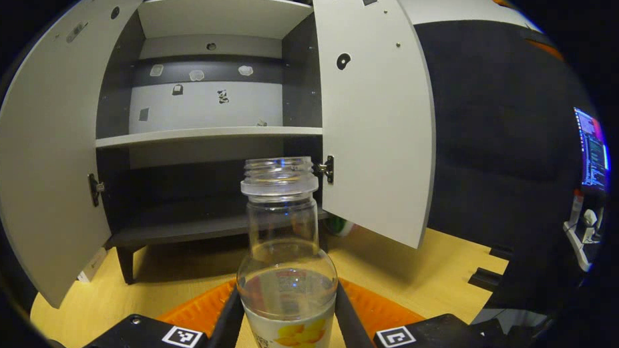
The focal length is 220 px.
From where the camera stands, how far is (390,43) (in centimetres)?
25.5

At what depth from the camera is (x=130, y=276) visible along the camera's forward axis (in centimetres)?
26.7

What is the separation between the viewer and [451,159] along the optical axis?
937mm

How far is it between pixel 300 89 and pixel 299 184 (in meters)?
0.524

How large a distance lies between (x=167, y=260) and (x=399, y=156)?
540 millimetres

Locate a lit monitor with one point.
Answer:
(591, 149)

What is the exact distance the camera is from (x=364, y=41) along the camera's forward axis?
298mm

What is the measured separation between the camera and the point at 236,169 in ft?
1.986

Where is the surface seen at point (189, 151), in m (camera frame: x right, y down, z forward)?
(-0.333, -0.076, 0.527)

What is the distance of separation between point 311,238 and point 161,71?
0.692 meters

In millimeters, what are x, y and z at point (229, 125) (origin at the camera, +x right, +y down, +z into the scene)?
(-241, -171, 605)

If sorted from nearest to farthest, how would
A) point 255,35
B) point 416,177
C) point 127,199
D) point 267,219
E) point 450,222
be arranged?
point 267,219
point 416,177
point 127,199
point 255,35
point 450,222

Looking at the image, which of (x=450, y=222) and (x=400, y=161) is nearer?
(x=400, y=161)

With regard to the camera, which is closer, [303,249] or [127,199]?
[303,249]

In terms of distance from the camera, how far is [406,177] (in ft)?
0.903

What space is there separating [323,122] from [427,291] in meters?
0.446

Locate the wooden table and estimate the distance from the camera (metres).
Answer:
(437, 265), 0.394 metres

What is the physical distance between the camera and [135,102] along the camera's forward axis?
0.438 m

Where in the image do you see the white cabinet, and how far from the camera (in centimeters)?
[211,137], 34.9 centimeters

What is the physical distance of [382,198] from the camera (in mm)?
319
